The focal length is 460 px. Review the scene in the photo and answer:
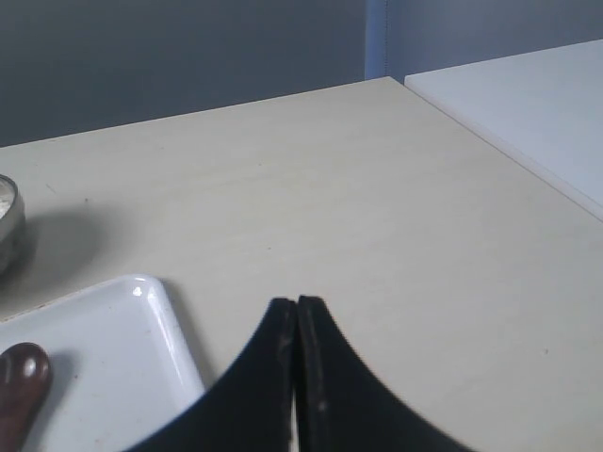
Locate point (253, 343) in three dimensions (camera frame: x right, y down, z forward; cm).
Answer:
(-0.9, 2.7, 9.1)

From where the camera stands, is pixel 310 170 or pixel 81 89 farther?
pixel 81 89

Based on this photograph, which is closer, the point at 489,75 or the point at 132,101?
the point at 489,75

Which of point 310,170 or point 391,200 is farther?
point 310,170

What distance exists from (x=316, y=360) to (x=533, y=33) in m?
1.236

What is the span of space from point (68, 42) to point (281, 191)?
1.686ft

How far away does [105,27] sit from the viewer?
0.769 m

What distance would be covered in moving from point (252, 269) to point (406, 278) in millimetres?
127

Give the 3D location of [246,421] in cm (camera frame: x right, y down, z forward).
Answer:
(-0.8, 3.0, 6.6)

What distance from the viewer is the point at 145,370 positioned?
1.030 ft

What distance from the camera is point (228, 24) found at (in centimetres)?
85.0

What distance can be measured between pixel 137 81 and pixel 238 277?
58.1 centimetres

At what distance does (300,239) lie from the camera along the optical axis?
1.371ft

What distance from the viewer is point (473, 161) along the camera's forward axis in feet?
1.654

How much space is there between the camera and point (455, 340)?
0.320m

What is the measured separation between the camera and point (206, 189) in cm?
49.5

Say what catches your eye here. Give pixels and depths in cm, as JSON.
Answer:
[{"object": "white tray", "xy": [104, 349], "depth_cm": 33.0}]

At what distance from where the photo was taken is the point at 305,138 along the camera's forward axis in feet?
1.886
